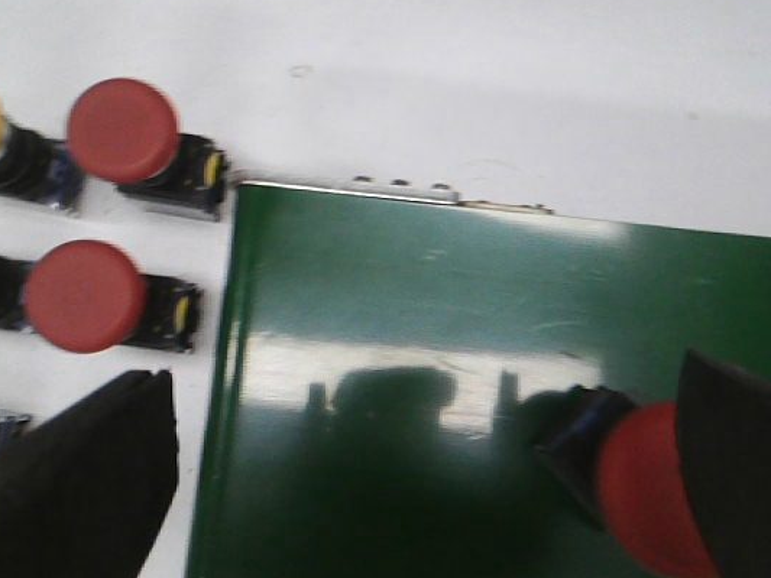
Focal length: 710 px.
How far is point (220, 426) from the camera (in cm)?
23.2
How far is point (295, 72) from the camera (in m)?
0.326
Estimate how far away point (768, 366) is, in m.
0.236
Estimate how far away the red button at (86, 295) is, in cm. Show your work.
Actual span: about 3.6 cm
Endpoints: (45, 336), (126, 256)
Apparent span = sqrt((126 - 45)^2 + (336 - 256)^2) = 114 px
Distance = focal length * actual span / apparent span = 710 * 3.6 / 114 = 22.4 cm
